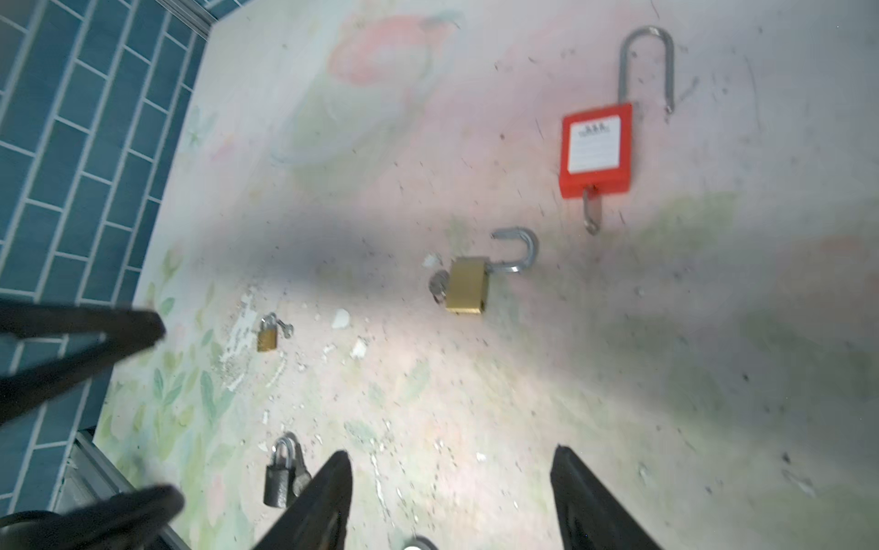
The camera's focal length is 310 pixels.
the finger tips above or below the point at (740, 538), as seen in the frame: above
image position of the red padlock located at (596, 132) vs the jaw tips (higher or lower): higher
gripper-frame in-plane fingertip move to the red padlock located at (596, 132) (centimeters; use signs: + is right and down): 9.2, -8.2
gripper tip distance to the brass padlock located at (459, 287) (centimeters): 13.7
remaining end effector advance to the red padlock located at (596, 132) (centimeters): 14.2
